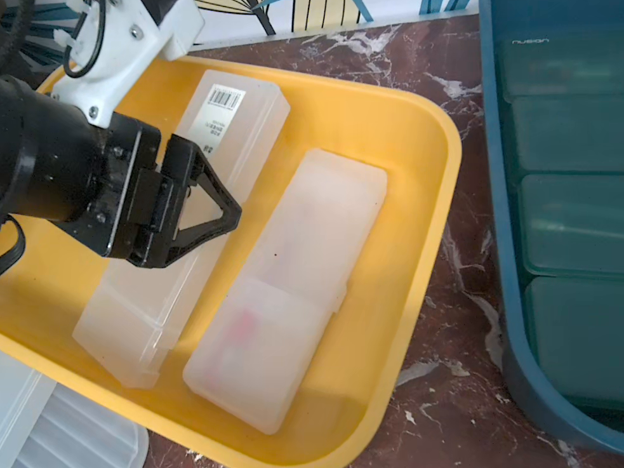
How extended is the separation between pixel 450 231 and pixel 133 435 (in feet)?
0.855

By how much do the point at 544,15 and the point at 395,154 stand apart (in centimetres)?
18.2

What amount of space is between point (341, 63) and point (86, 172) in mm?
309

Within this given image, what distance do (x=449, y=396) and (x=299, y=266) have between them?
12.3cm

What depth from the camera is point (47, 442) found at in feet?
0.857

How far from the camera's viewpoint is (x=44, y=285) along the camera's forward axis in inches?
13.35

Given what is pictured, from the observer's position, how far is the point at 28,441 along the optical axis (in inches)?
10.31

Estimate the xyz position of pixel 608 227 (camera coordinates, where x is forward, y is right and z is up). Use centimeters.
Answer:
(28.8, 18.4, 0.2)

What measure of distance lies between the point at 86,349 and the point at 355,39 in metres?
0.377

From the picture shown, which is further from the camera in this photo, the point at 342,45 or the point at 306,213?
the point at 342,45

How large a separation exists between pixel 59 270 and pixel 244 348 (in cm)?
19.4

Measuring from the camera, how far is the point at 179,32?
239mm

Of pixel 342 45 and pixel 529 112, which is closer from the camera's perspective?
pixel 529 112

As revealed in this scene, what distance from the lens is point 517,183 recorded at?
0.311 meters

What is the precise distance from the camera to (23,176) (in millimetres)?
181

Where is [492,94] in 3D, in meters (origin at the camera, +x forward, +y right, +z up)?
(0.299, 0.115, 0.082)

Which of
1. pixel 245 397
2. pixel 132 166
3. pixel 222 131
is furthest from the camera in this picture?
pixel 222 131

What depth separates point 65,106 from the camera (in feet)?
0.682

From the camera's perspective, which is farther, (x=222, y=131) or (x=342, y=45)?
(x=342, y=45)

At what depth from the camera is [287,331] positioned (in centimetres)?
27.0

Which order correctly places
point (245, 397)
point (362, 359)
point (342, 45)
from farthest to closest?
point (342, 45) → point (362, 359) → point (245, 397)

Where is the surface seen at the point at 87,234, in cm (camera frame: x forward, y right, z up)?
(21.3, -11.7, 0.0)

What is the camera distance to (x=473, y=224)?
1.097 feet
